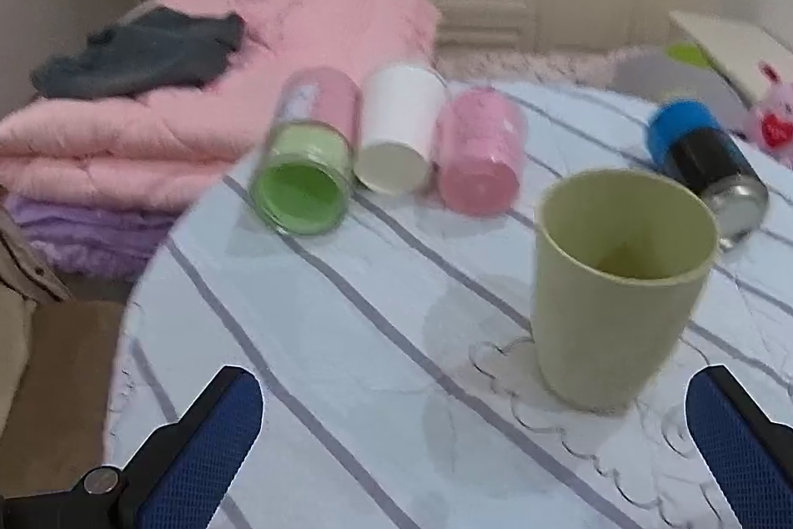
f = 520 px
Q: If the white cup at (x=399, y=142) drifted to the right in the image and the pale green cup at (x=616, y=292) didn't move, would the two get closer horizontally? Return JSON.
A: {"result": "yes"}
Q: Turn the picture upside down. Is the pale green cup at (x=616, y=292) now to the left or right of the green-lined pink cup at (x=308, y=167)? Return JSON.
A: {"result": "left"}
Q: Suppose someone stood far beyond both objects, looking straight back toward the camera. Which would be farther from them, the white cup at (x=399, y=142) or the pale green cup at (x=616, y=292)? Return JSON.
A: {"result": "the pale green cup"}
